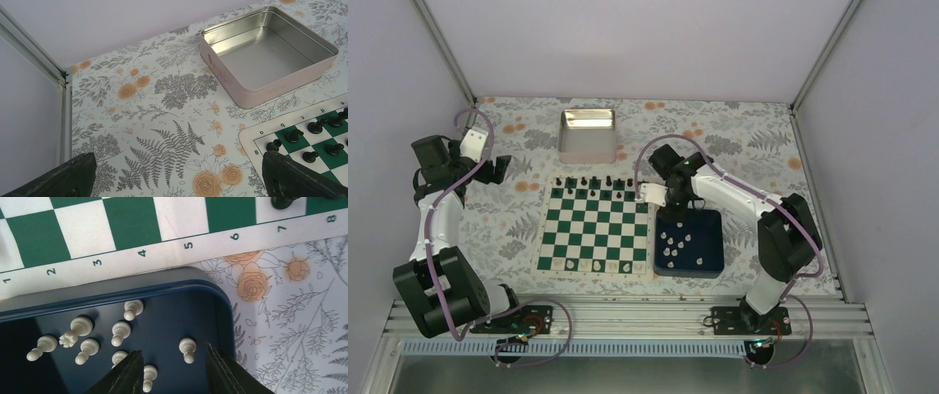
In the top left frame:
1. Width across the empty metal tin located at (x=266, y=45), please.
Probably around 195 millimeters.
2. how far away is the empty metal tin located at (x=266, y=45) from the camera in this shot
The depth is 399 millimeters.
